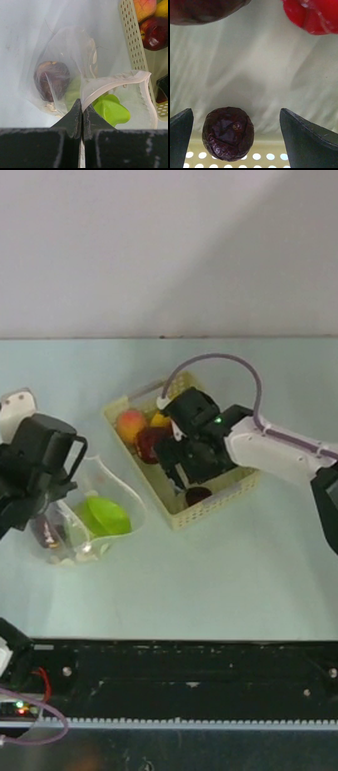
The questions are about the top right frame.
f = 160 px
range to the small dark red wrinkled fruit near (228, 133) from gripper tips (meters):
0.02
